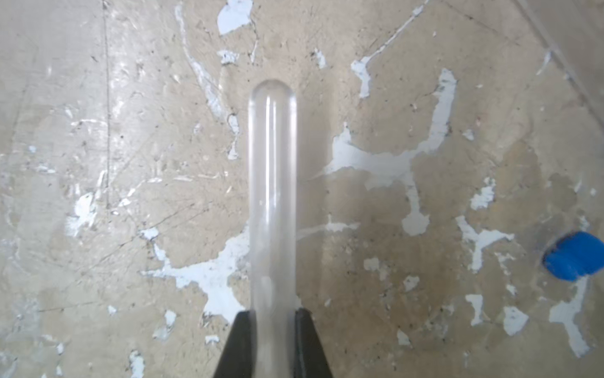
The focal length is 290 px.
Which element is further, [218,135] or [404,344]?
[404,344]

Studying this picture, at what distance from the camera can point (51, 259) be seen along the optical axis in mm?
110

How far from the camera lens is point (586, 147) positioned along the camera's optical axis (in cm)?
15.5

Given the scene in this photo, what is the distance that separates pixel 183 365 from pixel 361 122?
0.427 ft

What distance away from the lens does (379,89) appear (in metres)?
0.128

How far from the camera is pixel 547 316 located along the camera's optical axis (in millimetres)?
167

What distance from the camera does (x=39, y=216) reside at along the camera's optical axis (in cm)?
10.6

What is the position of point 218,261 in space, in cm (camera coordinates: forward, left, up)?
(12.5, 3.8, -3.0)

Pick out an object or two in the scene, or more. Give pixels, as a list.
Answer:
- test tube (272, 177)

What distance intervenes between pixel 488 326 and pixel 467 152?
0.272ft

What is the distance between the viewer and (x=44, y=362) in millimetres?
116

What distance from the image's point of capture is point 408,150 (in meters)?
0.136

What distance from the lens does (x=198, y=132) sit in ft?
0.376

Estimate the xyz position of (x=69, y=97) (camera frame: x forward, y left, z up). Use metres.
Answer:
(0.101, 0.093, 0.034)

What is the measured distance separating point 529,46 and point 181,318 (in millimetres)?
195

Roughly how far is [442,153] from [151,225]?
13.4cm

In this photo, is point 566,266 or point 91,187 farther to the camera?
point 566,266
